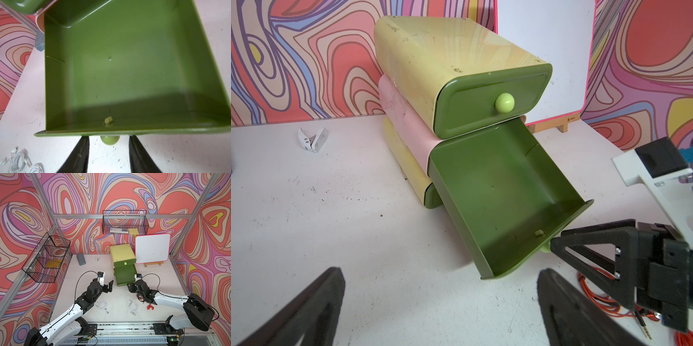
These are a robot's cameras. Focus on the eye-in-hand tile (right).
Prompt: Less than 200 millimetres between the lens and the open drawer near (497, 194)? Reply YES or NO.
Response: NO.

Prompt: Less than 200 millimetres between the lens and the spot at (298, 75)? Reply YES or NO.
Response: NO.

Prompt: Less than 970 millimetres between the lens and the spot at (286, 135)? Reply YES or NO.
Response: YES.

